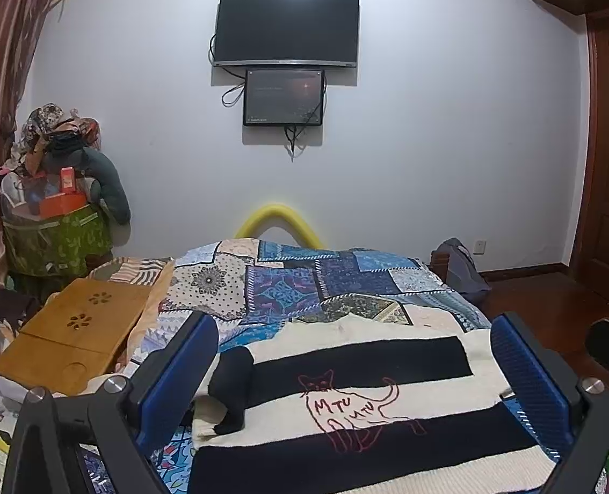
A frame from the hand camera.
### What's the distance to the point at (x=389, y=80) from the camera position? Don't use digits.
one hundred fifty-five centimetres

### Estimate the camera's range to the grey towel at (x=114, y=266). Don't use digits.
no grey towel visible

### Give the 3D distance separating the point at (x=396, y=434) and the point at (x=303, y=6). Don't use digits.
one hundred seventy-five centimetres

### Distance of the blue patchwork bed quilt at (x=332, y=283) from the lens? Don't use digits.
ninety-one centimetres

